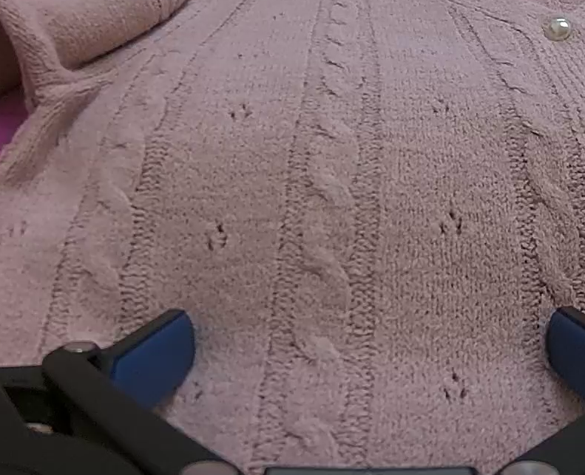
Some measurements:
### When you look at this photo, can you tell me which of the two, the point at (x=512, y=56) or the point at (x=300, y=273), is positioned farther away from the camera that took it?
The point at (x=512, y=56), by depth.

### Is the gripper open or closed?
The gripper is open, with its two fingers spread wide apart.

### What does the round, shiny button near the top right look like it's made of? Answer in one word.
Pearl

### what depth is the pink cardigan at (x=362, y=173) at
No need to be exact.
Looks like 17 cm.

### checking depth order, the point at (x=234, y=328) or the point at (x=369, y=445) nearer the camera?
The point at (x=369, y=445) is nearer.

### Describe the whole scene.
A pink knitted garment with cable patterns and small holes fills most of the view. A round, pearly button is near the top right corner, and a bit of bright purple or magenta shows at the left edge. The black gripper's fingers, with blue pads, reach in from the bottom corners.

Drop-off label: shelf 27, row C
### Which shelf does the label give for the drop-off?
Shelf 27

### Along the viewing direction, how far away is the point at (x=407, y=241)? No need to be exact.
I'd estimate 15 cm.

